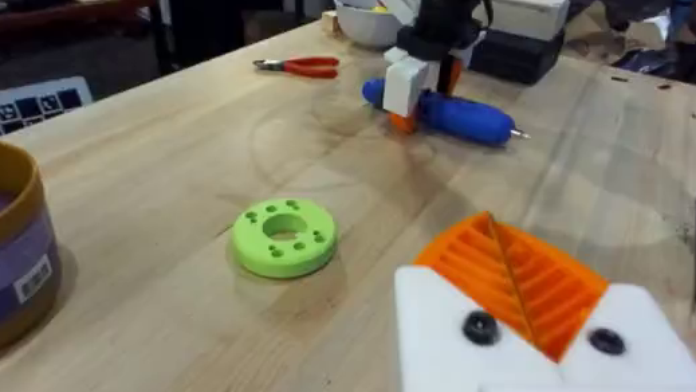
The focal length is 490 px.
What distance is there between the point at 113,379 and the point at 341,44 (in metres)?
0.713

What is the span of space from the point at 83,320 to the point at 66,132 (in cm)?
30.9

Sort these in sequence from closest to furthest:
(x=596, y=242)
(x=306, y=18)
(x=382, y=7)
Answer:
1. (x=596, y=242)
2. (x=382, y=7)
3. (x=306, y=18)

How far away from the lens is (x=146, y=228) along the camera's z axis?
0.447 m

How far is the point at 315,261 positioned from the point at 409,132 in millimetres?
277

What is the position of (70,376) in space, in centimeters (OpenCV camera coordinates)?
(-17.9, 11.6, 32.1)

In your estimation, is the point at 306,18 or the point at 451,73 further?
the point at 306,18

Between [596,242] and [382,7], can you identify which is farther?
[382,7]

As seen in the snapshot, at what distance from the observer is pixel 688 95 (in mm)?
785

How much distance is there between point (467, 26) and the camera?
1.782 feet

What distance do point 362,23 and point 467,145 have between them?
1.152 ft

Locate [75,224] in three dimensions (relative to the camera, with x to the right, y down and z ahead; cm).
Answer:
(-24.2, 2.6, 44.7)

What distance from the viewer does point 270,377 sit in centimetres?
32.3

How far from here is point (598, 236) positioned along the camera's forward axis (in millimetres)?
459

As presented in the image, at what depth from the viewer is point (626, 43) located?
144.5 cm

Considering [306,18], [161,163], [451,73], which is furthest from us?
[306,18]

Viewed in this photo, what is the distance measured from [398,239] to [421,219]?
40 millimetres

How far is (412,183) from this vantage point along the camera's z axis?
0.525m

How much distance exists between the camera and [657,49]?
4.657 feet

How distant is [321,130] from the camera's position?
615mm

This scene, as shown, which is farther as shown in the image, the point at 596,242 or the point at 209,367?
the point at 596,242

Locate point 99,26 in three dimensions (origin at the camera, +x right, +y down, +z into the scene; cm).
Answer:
(-180.2, -123.3, 369.0)

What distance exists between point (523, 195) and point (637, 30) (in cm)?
122.8
